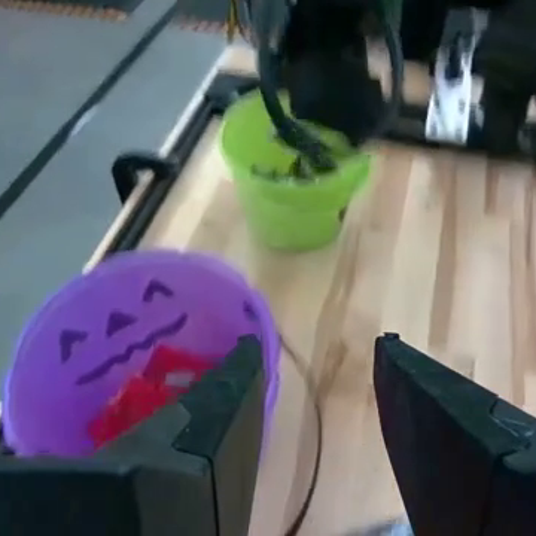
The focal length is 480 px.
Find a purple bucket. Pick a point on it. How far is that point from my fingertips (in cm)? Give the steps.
Where the fingertips would meet: at (321, 357), depth ~ 11.0 cm
Purple bucket: at (158, 297), depth ~ 38.7 cm
Ahead = object depth - fingertip depth = 38.7 - 11.0 = 27.7 cm
Right of the fingertips ~ -10.5 cm
Down from the fingertips ~ 0.0 cm
Straight-line distance = sqrt(ahead**2 + right**2 + down**2) = sqrt(27.7**2 + (-10.5)**2 + 0.0**2) = 29.6 cm
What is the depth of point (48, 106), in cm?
213.8
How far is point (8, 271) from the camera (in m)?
1.593
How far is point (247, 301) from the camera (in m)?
0.338
